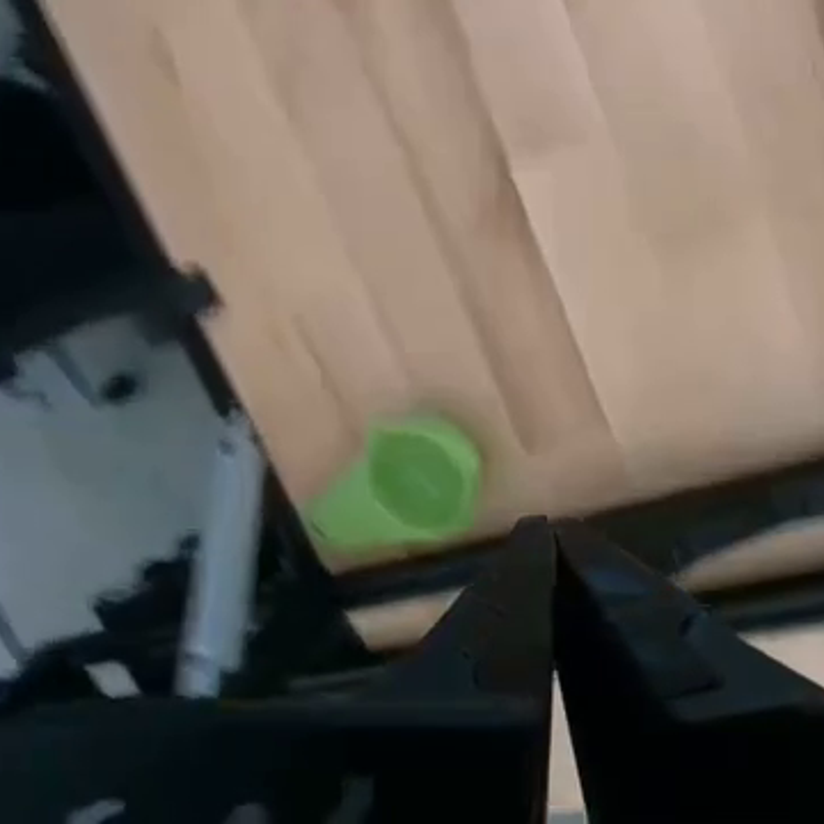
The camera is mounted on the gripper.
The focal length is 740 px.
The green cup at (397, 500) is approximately 2.5 inches in width.
